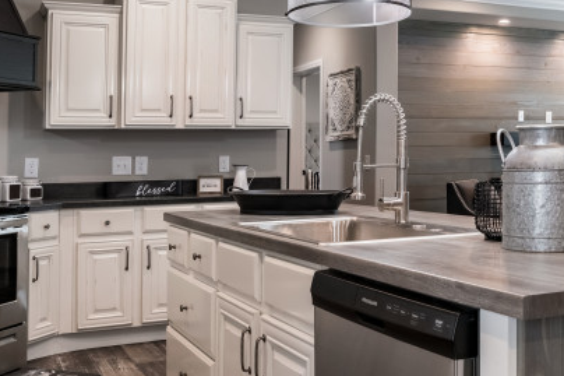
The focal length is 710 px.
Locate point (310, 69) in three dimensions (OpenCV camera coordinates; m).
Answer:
(0.31, -1.28, 7.64)

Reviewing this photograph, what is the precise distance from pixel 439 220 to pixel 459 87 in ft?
16.6

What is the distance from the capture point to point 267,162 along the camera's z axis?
5385mm

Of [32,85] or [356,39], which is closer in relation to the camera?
[32,85]

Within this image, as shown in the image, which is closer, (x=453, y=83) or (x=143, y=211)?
(x=143, y=211)

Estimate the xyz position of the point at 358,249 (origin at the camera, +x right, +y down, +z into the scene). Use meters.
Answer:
(0.20, 0.16, 1.86)

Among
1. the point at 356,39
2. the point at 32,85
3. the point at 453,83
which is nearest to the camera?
the point at 32,85

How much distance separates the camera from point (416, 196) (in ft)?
23.7

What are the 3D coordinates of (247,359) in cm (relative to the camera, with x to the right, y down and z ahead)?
(-11, 56, 234)

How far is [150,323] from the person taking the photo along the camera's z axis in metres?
4.61

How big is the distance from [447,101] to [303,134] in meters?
1.84

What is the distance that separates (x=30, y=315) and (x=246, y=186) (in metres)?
1.66

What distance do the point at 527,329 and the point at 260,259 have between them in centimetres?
115

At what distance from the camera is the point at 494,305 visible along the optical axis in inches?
48.7

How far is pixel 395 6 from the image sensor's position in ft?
9.75

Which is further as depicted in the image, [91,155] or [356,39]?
[356,39]

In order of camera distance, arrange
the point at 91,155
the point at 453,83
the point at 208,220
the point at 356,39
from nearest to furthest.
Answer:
the point at 208,220
the point at 91,155
the point at 356,39
the point at 453,83

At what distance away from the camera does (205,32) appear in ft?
15.7

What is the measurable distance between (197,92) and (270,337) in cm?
289

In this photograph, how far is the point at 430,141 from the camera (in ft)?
23.9

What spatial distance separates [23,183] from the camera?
454 centimetres

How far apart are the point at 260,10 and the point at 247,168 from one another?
3.87ft

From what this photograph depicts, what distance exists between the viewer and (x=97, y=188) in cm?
492
